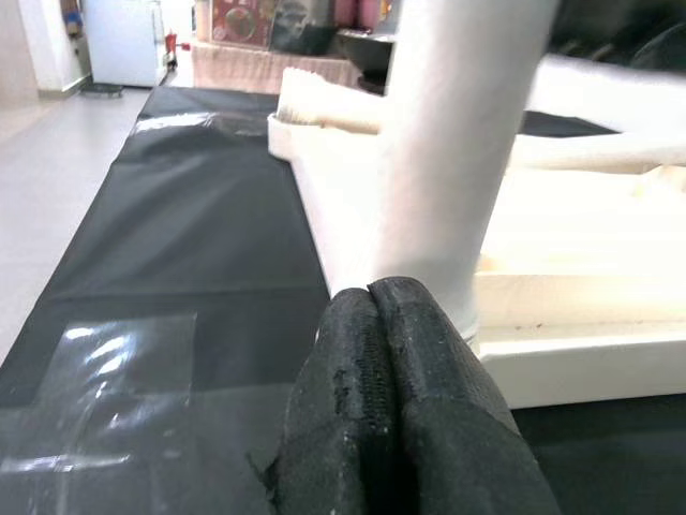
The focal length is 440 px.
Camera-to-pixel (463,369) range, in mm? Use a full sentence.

Pixel (463,369) is at a depth of 65 mm.

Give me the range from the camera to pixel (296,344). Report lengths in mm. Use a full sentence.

The distance from the camera to pixel (296,344) comes out to 210 mm.

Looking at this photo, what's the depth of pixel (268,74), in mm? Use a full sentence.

The depth of pixel (268,74) is 1222 mm.

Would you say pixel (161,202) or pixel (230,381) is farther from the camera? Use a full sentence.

Of pixel (161,202) and pixel (230,381), the one with the larger depth is pixel (161,202).

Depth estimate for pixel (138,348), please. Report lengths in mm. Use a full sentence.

In camera coordinates, pixel (138,348) has a depth of 196 mm.

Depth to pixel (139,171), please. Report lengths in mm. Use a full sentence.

The z-distance from the camera to pixel (139,171) is 363 mm.

